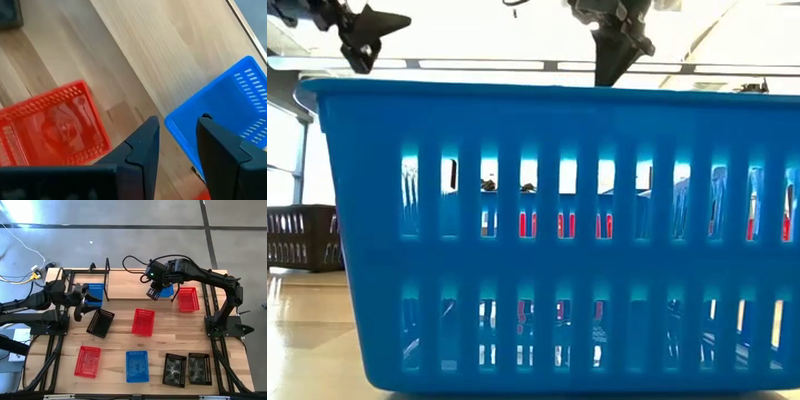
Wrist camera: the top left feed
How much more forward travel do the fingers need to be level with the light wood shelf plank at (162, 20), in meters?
0.247 m

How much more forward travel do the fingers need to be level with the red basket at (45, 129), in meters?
0.183 m

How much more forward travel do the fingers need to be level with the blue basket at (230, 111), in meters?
0.204 m

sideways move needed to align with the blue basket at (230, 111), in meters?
0.105 m to the right

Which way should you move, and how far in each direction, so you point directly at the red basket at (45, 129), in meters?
0.196 m to the left, 0.117 m down

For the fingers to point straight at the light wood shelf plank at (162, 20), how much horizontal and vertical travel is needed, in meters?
0.007 m to the left, 0.047 m up

